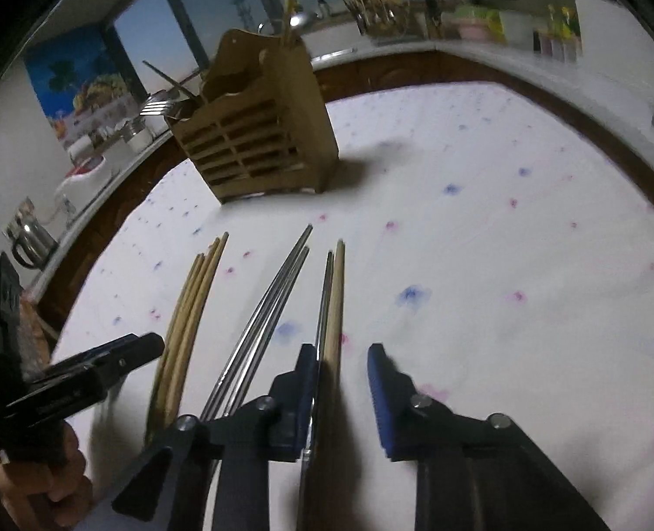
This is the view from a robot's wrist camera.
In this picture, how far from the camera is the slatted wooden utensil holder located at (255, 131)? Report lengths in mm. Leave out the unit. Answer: 208
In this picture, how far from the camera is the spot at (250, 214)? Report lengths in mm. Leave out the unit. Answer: 254
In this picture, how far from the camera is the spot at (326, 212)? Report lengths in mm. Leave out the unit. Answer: 214
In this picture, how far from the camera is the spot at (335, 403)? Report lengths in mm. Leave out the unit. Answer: 114
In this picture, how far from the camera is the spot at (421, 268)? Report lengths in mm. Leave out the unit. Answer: 148
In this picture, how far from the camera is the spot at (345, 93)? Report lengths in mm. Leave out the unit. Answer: 1035
